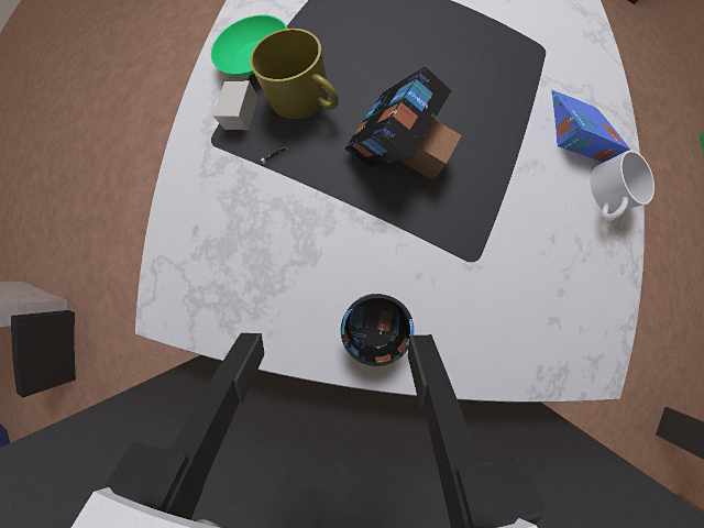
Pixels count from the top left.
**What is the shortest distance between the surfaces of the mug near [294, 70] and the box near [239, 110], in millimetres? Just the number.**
19

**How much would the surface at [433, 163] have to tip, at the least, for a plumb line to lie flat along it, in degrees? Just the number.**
1

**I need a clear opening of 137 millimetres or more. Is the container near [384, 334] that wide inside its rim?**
no

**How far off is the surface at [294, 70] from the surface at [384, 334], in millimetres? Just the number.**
415

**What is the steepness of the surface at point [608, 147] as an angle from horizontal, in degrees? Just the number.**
89

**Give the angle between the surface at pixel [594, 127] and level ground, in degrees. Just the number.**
32

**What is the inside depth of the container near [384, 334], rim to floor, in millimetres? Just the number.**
68

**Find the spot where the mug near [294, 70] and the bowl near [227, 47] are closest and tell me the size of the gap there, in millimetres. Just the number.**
8

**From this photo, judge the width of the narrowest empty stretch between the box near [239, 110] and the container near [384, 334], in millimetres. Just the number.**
292

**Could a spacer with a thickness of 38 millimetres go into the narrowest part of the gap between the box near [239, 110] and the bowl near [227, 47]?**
no

